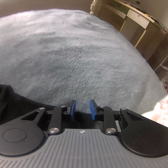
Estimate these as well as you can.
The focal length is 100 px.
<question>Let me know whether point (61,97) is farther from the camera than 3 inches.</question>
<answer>Yep</answer>
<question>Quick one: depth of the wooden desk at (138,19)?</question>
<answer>I'd say 28.4 inches.</answer>
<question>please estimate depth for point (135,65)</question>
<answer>The depth is 11.6 inches.</answer>
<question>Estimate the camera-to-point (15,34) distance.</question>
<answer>About 9.6 inches from the camera.</answer>
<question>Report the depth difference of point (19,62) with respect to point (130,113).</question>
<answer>That's about 4.3 inches.</answer>
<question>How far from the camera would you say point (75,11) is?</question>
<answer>19.7 inches.</answer>
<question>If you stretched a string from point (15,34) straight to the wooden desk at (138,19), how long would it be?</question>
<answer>About 41.7 inches, straight-line.</answer>
